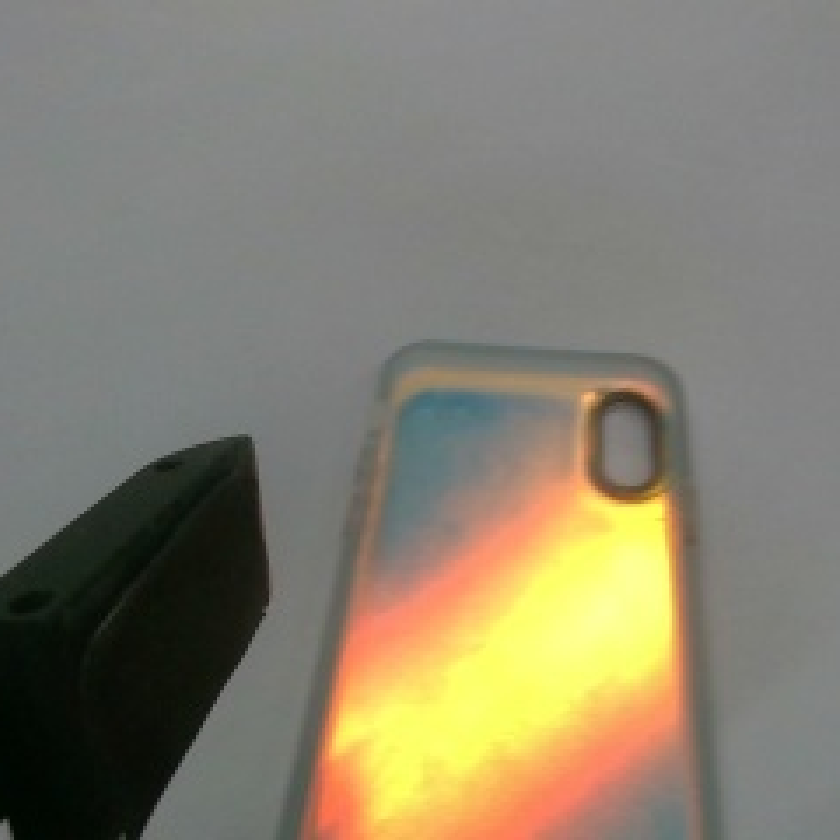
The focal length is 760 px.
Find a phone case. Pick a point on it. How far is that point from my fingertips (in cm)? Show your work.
Where the fingertips would meet: pixel (594, 470), depth ≈ 11.4 cm
Phone case: pixel (512, 631), depth ≈ 16.3 cm
Ahead = object depth − fingertip depth = 16.3 − 11.4 = 4.9 cm
Right of the fingertips ≈ -1.3 cm
Down from the fingertips ≈ 3.8 cm
Distance = √(ahead² + right² + down²) = √(4.9² + (-1.3)² + 3.8²) = 6.3 cm
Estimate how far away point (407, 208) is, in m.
0.243
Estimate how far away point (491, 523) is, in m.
0.179
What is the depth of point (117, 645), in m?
0.064
